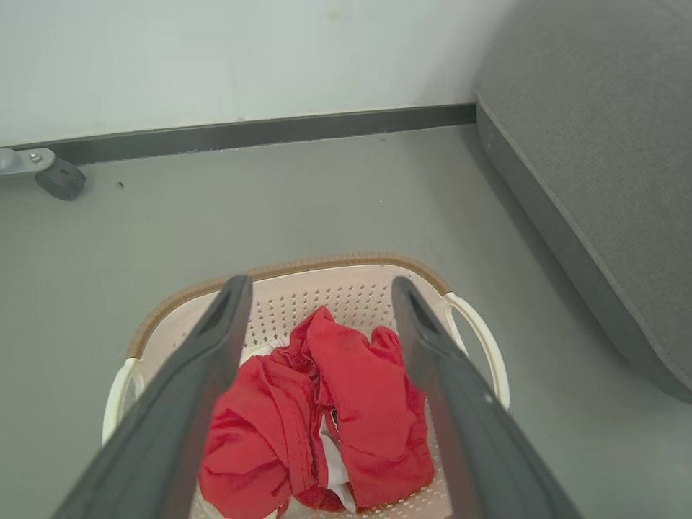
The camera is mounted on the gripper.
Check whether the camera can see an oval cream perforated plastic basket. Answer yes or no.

yes

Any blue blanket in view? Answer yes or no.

no

